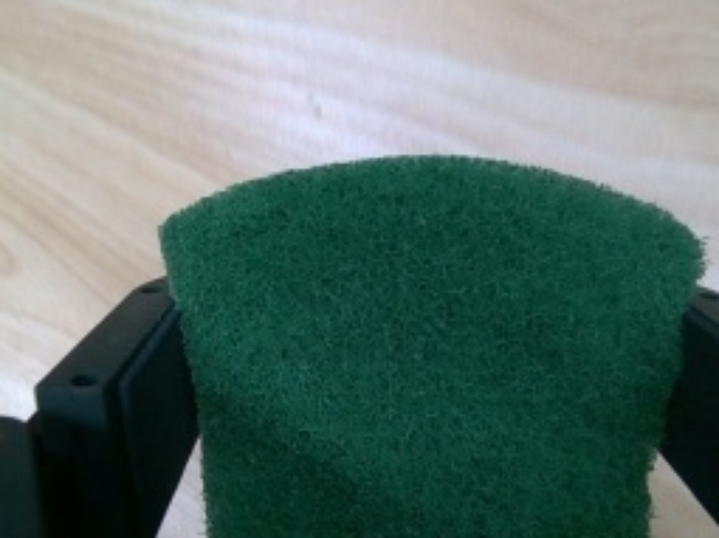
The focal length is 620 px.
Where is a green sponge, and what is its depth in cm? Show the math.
Location: (432, 299)
Edges: (198, 391), (669, 391)
Apparent span = 669 - 198 = 471 px
Actual span ~ 6.6 cm
Distance = focal length * actual span / apparent span = 620 * 6.6 / 471 = 8.7 cm
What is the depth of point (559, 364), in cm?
8.2
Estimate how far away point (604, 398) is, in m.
0.083
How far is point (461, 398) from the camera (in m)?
0.081
